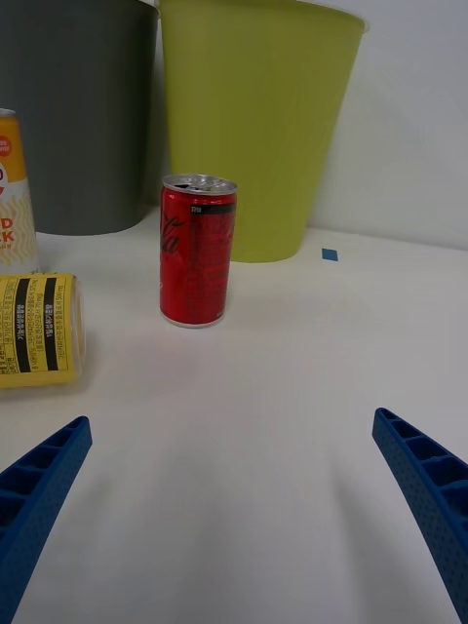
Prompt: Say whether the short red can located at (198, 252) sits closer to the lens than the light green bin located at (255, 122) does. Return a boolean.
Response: true

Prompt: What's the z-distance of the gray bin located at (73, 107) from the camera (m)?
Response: 0.363 meters

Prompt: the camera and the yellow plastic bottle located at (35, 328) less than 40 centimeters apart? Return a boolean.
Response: true

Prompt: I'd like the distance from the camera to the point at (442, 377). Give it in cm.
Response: 27.4 centimeters

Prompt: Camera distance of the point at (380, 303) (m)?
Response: 0.370 meters

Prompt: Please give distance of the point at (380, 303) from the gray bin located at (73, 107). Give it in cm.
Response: 35.1 centimeters

